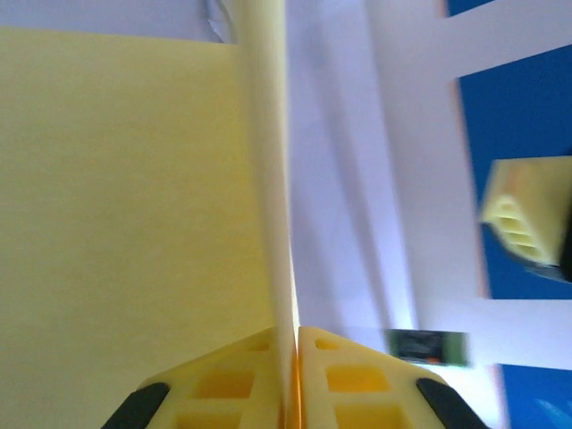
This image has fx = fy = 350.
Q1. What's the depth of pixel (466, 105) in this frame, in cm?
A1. 63.0 centimetres

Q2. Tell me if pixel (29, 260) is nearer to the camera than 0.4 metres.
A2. Yes

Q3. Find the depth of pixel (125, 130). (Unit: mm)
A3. 197 millimetres

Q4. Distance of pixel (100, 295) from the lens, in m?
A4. 0.176 metres

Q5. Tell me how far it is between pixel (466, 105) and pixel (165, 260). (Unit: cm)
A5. 62.5 centimetres

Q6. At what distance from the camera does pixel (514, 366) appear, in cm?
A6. 64.5 centimetres

